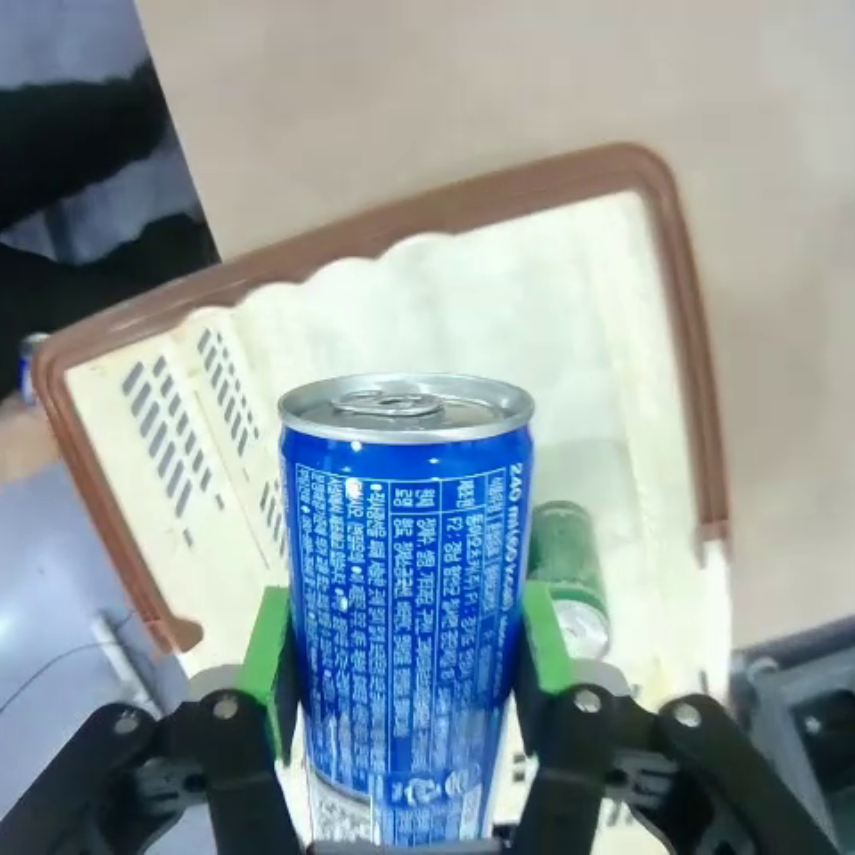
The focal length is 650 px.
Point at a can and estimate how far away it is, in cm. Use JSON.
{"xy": [405, 467], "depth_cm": 10.4}
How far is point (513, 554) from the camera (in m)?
0.115
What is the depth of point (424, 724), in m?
0.114
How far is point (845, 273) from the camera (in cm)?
33.3
